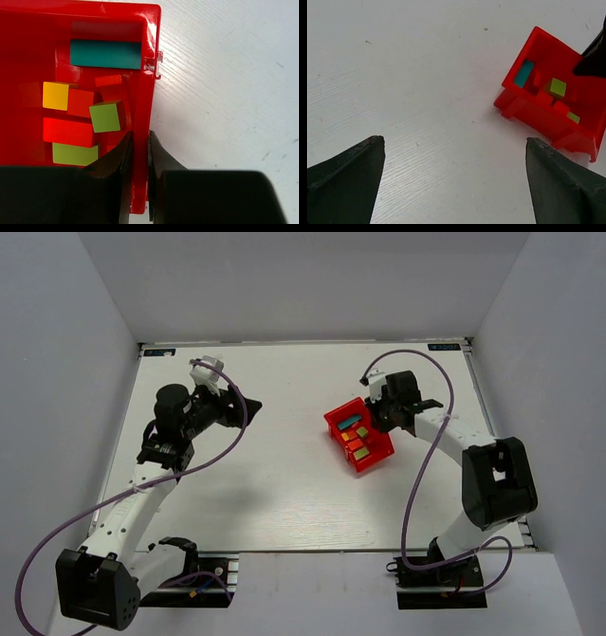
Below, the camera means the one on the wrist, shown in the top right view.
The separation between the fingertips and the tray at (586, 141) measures 322 mm.
